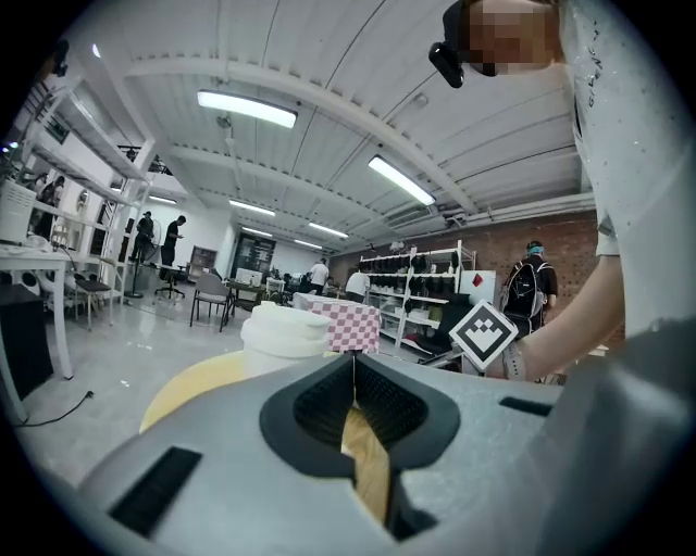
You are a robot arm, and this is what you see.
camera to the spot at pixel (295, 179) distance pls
It's roughly 291.2 cm from the lens.
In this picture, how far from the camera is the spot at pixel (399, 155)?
Somewhere near 199.5 cm.
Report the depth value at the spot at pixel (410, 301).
Maybe 304.4 cm.
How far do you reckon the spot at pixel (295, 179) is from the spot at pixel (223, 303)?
The distance is about 259.1 cm.
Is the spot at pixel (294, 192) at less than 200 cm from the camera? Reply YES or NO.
NO
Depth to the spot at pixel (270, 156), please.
It's about 235.7 cm away.
